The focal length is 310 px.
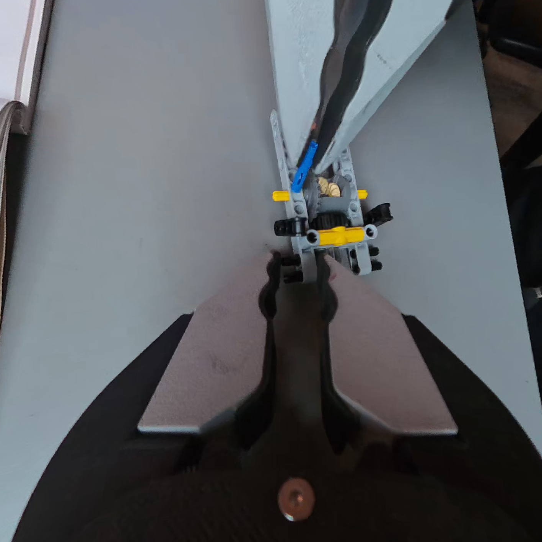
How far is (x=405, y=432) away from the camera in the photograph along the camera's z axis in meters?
0.06

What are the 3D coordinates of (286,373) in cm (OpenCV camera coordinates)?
(0.8, 4.8, 14.2)

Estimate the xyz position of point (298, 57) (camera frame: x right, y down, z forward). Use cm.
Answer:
(1.0, -6.9, 10.3)

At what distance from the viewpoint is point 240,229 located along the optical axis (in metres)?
0.16

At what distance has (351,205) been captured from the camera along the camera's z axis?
0.16 m

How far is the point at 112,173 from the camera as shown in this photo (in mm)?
159

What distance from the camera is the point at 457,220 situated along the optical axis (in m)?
0.19

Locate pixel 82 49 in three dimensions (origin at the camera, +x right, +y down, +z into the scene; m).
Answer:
(-0.097, -0.116, 0.179)

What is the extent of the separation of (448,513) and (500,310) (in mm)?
169

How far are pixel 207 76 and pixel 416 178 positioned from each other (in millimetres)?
139

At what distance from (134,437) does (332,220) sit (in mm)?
119

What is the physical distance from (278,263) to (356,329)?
52mm

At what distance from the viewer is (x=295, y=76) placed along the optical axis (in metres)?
0.11

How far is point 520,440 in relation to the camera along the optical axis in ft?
0.18

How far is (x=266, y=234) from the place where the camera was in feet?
0.53

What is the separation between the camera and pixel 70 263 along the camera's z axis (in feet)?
0.47

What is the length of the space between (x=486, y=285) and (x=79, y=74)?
25.3 centimetres

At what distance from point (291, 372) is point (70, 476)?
9.6 centimetres
